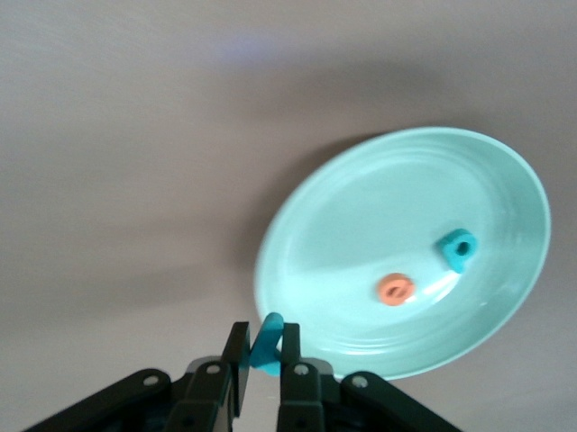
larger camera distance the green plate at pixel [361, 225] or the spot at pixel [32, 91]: green plate at pixel [361, 225]
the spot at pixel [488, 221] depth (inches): 9.5
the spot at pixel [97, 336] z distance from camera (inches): 10.1
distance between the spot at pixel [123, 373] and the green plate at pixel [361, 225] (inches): 8.7
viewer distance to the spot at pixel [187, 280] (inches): 9.6
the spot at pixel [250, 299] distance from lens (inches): 10.1
